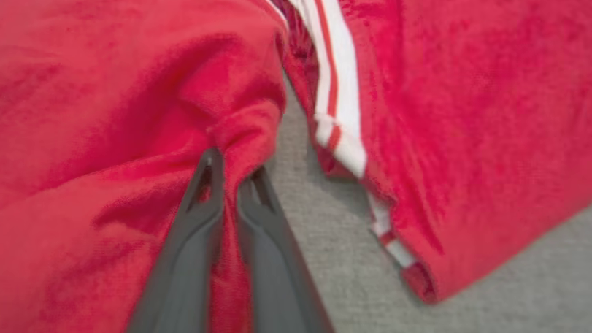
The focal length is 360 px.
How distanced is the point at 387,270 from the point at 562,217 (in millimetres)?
59

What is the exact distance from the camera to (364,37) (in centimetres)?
14.7

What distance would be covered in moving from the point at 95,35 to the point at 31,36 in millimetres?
22

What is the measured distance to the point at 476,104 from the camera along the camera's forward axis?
0.14 meters

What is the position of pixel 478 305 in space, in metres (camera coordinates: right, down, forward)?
(0.055, 0.042, 0.122)

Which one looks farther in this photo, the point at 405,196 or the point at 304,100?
the point at 304,100

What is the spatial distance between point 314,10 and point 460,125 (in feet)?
0.24

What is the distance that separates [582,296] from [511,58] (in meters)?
0.08

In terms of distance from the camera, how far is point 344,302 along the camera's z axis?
11.8cm

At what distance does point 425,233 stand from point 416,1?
0.10 metres

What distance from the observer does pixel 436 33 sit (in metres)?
0.15

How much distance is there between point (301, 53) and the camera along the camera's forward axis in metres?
0.17

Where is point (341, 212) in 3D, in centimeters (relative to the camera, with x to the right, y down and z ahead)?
(1.5, 1.6, 13.3)

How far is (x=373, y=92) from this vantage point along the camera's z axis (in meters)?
0.14

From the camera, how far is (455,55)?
5.71 inches

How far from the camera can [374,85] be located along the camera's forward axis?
0.448 feet

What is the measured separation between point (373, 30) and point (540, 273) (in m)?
0.10

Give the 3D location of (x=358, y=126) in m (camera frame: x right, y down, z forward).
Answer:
(0.021, -0.014, 0.126)

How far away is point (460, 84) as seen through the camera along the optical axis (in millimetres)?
140

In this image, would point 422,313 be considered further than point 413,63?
No

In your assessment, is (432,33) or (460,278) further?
(432,33)
